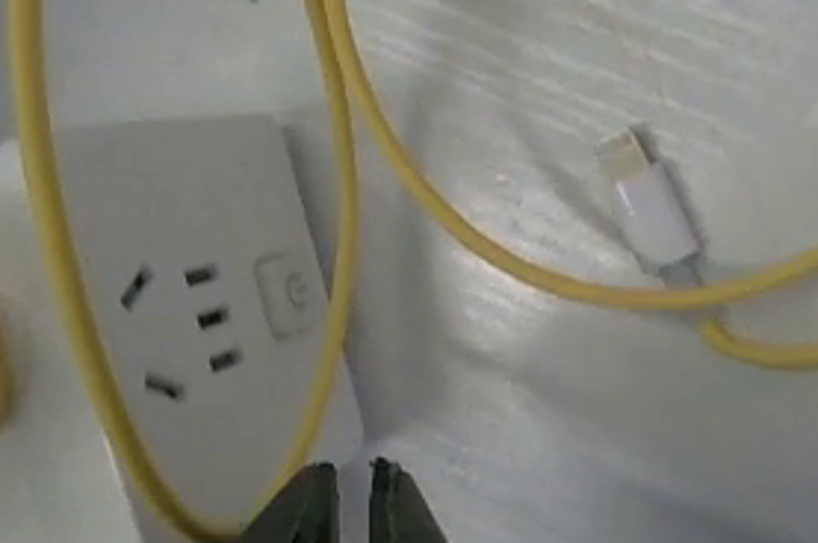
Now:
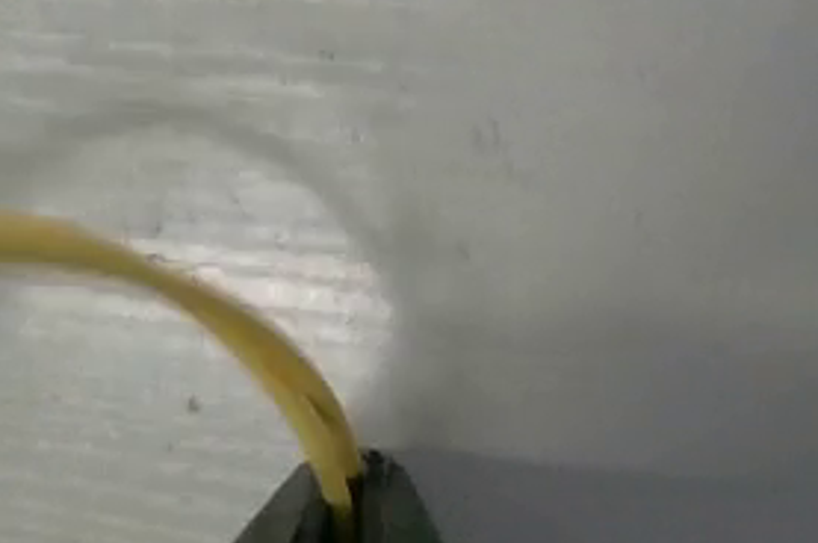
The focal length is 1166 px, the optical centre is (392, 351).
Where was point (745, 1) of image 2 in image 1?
out of view
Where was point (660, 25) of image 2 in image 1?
out of view
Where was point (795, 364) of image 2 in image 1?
out of view
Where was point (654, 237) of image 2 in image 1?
out of view
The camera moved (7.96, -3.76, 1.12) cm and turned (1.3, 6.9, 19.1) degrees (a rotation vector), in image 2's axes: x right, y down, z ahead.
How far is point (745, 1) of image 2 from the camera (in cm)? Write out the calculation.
Same point in image 1: out of view, so can't triangulate
Estimated depth ≈ 12.4 cm
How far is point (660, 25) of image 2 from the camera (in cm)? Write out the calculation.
Same point in image 1: out of view, so can't triangulate
Estimated depth ≈ 12.6 cm
